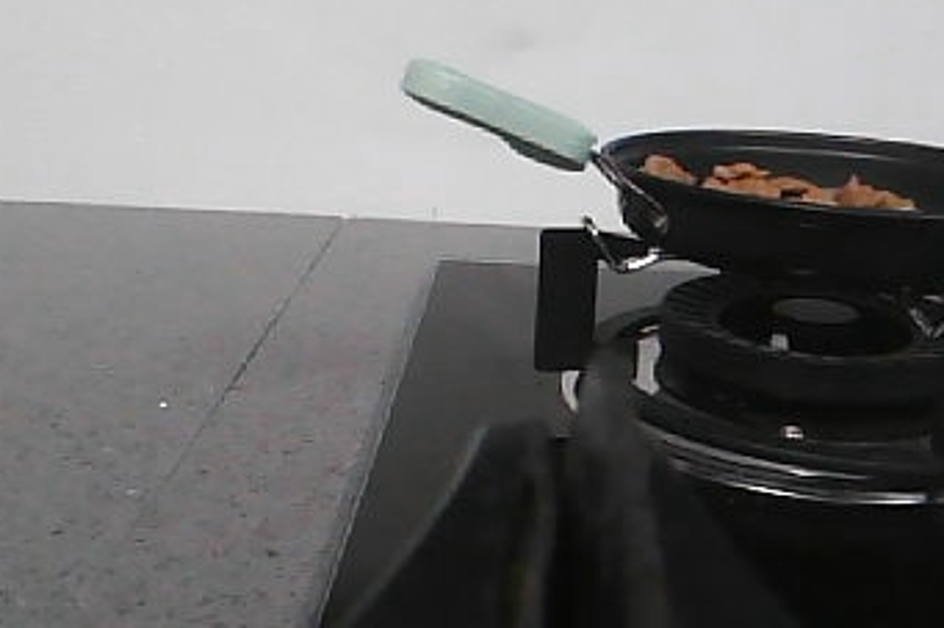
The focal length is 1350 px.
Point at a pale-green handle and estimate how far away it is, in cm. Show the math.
Pixel: (496, 112)
Edges: (406, 74), (593, 157)
Apparent span = √((593 − 406)² + (157 − 74)²) = 205 px
Physical span ≈ 6.3 cm
Depth = focal length × physical span / apparent span = 1350 × 6.3 / 205 = 41.5 cm
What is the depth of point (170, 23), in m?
0.719
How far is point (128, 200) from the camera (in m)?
0.742
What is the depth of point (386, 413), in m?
0.472
